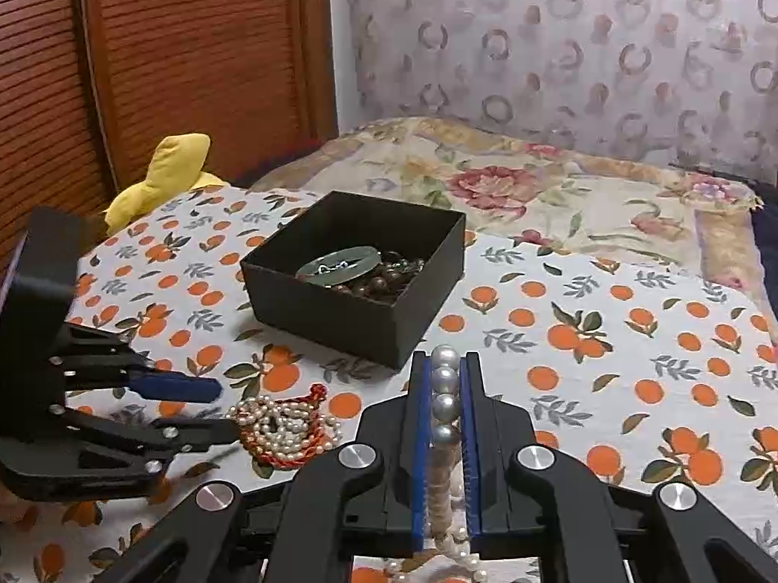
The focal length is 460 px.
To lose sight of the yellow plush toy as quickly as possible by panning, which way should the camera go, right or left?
right

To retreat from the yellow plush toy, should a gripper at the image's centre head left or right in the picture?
right

